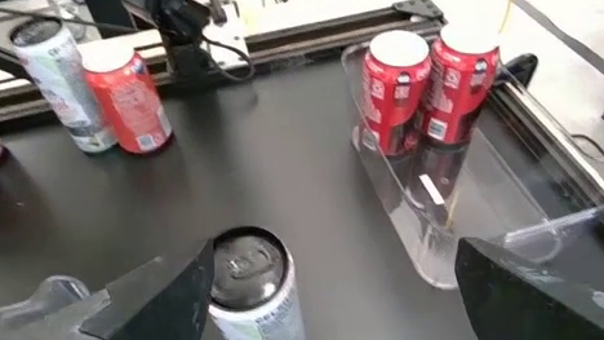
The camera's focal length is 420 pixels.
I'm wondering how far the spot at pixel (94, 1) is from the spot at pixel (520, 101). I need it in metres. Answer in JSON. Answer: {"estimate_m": 0.808}
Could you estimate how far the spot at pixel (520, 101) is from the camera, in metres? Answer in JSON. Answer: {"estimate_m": 0.510}
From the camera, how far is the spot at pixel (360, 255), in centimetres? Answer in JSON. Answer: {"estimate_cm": 41.3}
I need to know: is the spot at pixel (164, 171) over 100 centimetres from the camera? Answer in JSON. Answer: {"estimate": false}
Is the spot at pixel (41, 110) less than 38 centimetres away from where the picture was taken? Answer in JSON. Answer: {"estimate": false}
